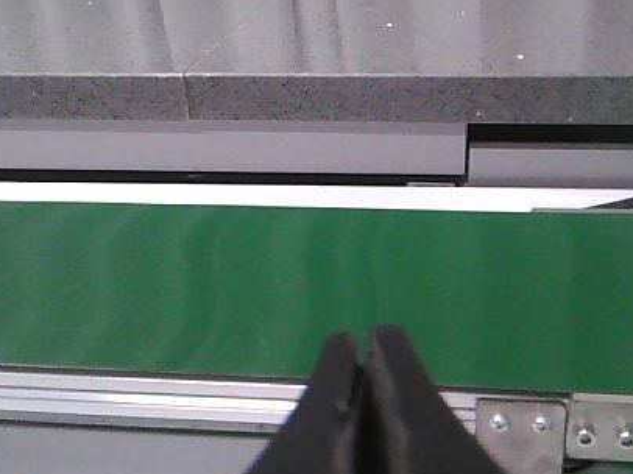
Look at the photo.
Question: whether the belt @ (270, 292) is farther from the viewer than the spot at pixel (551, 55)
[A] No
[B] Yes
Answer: [A]

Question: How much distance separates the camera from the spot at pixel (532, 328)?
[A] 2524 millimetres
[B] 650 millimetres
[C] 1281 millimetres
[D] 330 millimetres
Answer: [D]

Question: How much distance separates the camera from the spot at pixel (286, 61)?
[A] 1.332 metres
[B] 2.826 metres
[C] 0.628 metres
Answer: [C]

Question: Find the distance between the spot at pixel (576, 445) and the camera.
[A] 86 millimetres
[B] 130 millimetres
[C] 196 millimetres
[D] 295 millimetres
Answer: [D]

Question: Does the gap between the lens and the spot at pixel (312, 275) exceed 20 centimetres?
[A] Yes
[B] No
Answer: [A]

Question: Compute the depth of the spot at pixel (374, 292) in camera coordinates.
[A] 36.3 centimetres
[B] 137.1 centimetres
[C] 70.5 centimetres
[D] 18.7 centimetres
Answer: [A]

